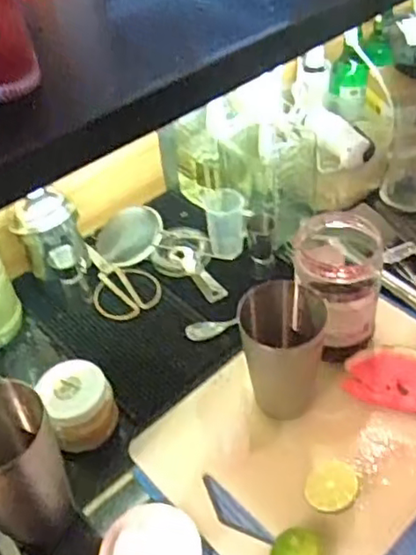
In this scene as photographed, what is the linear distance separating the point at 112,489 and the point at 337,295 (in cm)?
52.9

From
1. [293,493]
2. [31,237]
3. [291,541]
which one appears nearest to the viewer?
[291,541]

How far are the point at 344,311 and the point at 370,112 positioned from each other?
17.93 inches

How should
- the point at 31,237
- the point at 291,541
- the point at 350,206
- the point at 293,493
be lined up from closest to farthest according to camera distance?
the point at 291,541 → the point at 293,493 → the point at 31,237 → the point at 350,206

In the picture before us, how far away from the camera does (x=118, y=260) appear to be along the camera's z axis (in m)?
0.86

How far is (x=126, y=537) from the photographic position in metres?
0.59

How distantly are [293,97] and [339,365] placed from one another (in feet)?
1.71

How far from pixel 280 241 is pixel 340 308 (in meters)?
0.25

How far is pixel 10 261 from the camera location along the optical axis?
0.81 meters

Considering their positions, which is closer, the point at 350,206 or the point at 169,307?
the point at 169,307

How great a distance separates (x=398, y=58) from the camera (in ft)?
2.75

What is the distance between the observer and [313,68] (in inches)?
38.50

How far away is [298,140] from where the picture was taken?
0.81m

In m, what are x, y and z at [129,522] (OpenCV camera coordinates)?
(-0.073, 0.230, 0.598)

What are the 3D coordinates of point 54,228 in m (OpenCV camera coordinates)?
(-0.188, -0.061, 0.763)

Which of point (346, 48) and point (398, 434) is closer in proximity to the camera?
point (398, 434)

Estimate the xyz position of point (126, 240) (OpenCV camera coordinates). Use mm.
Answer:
(-114, -52, 871)

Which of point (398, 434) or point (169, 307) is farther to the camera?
point (169, 307)

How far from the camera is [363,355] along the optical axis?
691mm

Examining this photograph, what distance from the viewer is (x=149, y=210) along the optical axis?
2.879 feet

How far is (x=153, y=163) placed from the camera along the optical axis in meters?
0.96

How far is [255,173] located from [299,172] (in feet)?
0.20

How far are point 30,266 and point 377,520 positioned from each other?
0.51m
